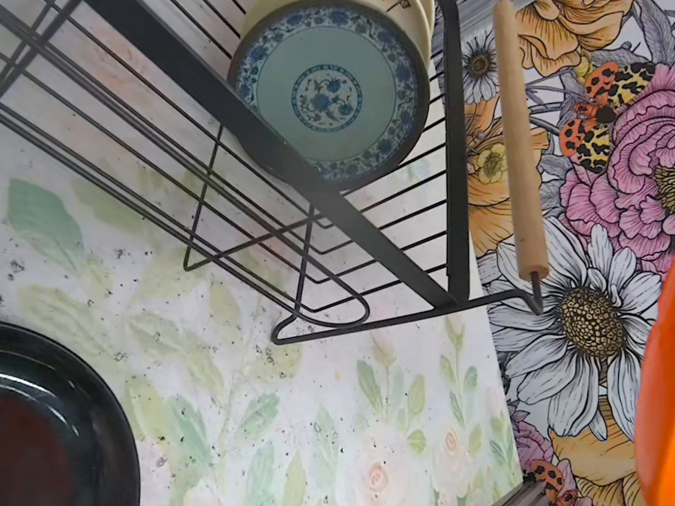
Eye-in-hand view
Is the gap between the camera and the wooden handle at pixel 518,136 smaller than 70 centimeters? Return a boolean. True
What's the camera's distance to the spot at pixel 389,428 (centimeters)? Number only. 45.6
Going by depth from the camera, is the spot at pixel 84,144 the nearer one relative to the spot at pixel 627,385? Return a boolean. True
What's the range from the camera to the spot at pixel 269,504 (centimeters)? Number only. 32.6
